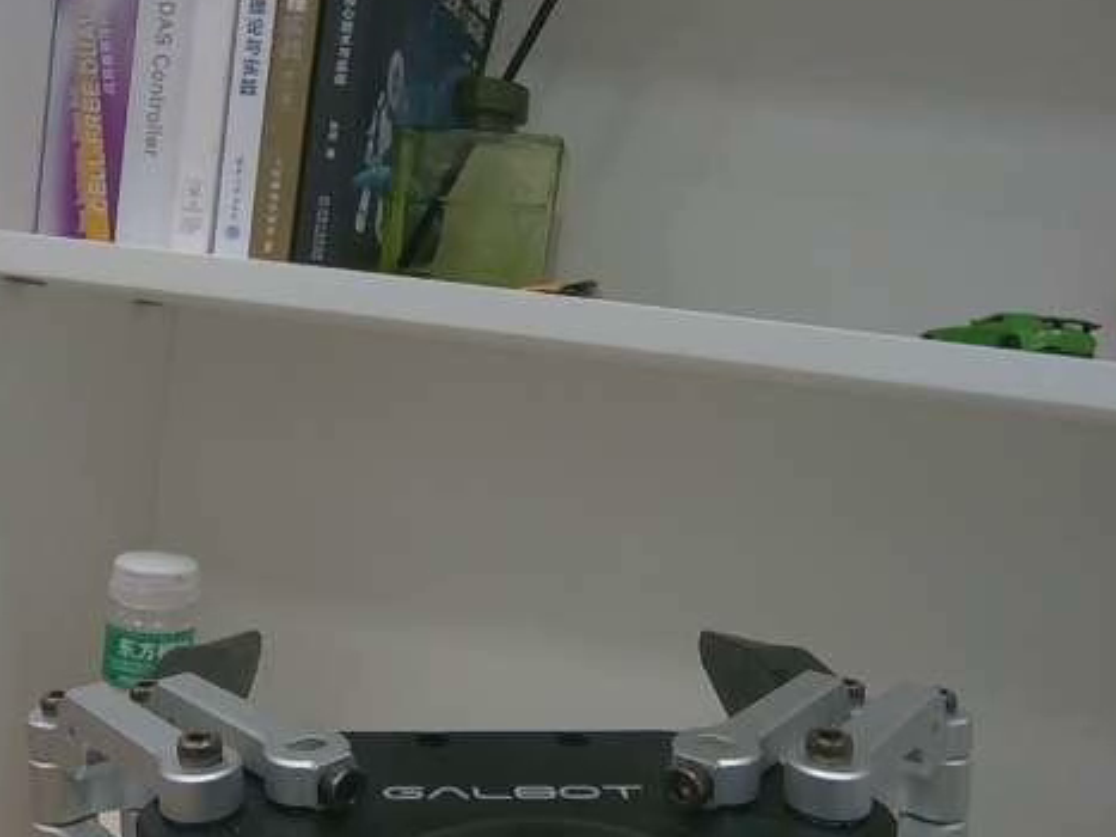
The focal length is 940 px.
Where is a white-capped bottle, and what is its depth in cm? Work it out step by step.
Position in the image: (149, 618)
Endpoints: (105, 616), (195, 625)
Span in pixels = sqrt((195 - 105)^2 + (625 - 616)^2) = 90 px
Actual span ≈ 4.1 cm
Distance = focal length * actual span / span in pixels = 940 * 4.1 / 90 = 42.8 cm
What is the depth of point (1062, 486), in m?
0.57
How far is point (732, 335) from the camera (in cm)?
36.6
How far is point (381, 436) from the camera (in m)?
0.63
